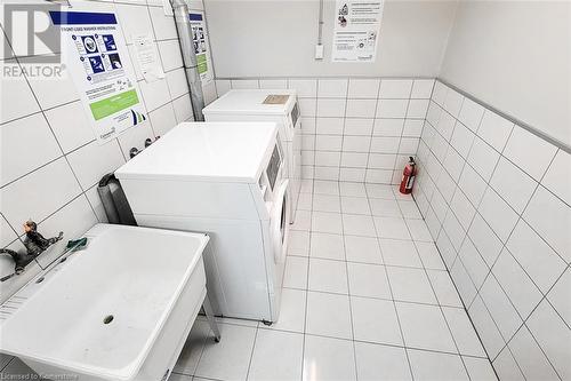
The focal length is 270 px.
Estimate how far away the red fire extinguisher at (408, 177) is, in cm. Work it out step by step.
Endpoints: (413, 156), (404, 194)
Actual size ~ 37.5 cm
Apparent size = sqrt((413 - 404)**2 + (194 - 156)**2) = 39 px
Depth = focal length * actual size / apparent size = 270 * 37.5 / 39 = 259.6 cm
